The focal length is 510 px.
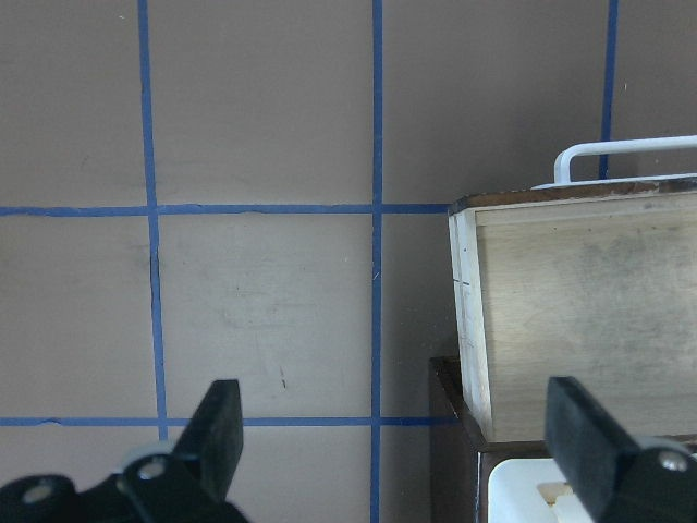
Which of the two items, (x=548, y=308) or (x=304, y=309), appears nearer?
(x=548, y=308)

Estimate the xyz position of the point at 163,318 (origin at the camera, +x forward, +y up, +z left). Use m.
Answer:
(0.552, -0.063, 0.209)

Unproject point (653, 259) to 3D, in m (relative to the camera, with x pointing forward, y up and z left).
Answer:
(0.433, 0.000, -0.253)

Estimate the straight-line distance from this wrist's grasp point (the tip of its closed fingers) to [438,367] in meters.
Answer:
0.383

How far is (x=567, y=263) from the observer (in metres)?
0.433

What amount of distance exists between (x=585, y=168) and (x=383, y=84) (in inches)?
9.04

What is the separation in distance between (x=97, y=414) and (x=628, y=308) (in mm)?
551

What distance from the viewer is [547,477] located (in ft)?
1.071

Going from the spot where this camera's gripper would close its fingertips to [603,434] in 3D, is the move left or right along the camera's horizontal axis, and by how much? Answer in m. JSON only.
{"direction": "right", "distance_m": 0.042}

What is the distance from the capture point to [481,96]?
1.730 feet

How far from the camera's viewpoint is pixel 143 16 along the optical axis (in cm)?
51.5

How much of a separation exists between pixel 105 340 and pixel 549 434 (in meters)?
0.529

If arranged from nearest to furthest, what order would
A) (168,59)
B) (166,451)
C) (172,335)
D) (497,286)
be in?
(166,451)
(497,286)
(168,59)
(172,335)

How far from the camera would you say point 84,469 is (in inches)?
22.48

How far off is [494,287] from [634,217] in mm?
134

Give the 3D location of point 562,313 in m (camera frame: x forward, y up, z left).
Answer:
(0.432, -0.045, -0.174)

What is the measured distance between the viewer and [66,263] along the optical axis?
0.544m

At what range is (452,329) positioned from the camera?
0.555m

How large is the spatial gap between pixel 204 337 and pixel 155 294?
6.9cm

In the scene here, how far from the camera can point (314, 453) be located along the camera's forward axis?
0.571 meters

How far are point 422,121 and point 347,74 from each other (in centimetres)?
9.0

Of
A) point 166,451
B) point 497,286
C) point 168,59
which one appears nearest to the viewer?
point 166,451

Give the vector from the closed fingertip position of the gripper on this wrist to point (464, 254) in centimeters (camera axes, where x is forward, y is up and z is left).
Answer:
(23.5, 4.3, -7.1)

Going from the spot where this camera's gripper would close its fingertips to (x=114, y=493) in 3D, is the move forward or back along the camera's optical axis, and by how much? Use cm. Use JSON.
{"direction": "back", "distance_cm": 6.5}

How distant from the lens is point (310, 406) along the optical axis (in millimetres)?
564

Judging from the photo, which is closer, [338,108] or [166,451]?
[166,451]

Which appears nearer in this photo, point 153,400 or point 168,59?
point 168,59
